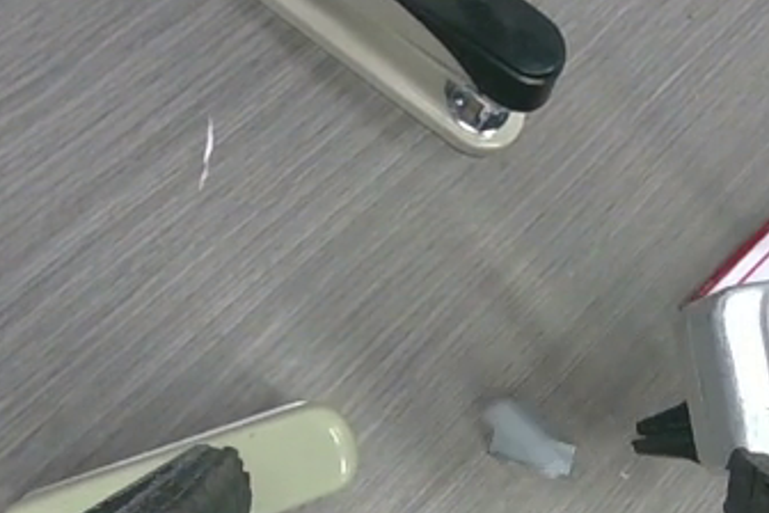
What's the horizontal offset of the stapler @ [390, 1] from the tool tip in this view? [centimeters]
Around 3.1cm to the left.
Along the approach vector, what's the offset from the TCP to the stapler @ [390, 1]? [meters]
It's 0.197m.
